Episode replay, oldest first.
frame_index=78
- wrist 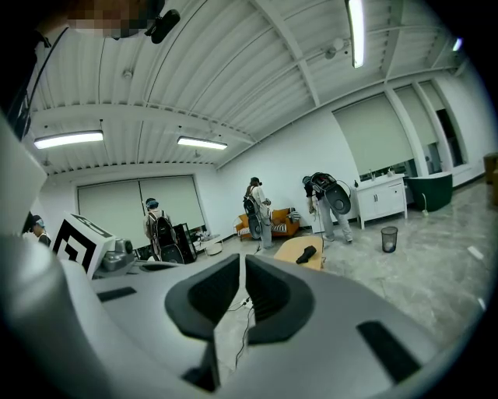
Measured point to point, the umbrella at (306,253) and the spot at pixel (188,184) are 3.54 meters apart.
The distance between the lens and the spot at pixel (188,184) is 3.46 meters.
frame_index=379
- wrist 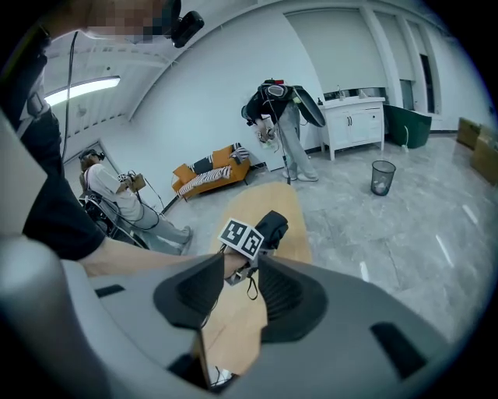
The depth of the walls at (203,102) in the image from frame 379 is 1.62 meters.
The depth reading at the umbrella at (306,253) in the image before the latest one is 0.91 meters.
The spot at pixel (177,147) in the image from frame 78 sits 2.39 meters from the camera.
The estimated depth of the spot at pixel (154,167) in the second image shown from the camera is 2.56 meters.
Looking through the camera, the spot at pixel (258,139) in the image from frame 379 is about 1.66 meters away.
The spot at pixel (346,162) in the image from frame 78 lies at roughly 1.89 meters from the camera.
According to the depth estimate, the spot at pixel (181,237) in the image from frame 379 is 1.28 meters from the camera.
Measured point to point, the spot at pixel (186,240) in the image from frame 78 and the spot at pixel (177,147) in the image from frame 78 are 2.21 meters apart.
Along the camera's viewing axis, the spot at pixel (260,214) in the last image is 0.63 meters out.
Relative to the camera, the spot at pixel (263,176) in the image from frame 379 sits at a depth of 1.88 meters.
